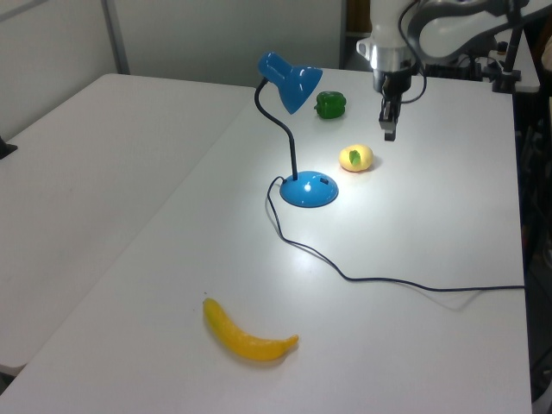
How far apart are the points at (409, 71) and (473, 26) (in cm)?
19.7
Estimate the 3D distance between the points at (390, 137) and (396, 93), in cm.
12.0
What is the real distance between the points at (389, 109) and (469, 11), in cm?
26.5
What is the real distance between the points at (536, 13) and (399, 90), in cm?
28.1
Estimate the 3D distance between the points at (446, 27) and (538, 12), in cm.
13.6
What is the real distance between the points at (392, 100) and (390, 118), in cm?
3.6
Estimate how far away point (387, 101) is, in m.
1.044
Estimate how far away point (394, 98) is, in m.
1.046
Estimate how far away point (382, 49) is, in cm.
97.3
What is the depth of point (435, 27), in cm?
83.6
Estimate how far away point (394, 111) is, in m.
1.073
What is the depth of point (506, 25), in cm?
82.2
